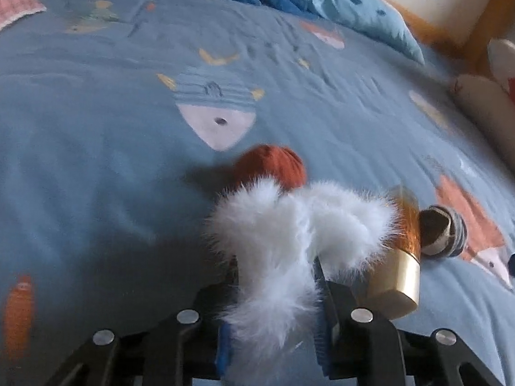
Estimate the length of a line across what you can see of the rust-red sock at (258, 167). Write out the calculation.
Actual size ≈ 4.9 cm
Opposite edges: (231, 167), (304, 167)
Size in pixels = 304 - 231 = 73 px
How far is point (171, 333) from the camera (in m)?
0.070
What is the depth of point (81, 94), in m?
0.210
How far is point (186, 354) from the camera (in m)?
0.066
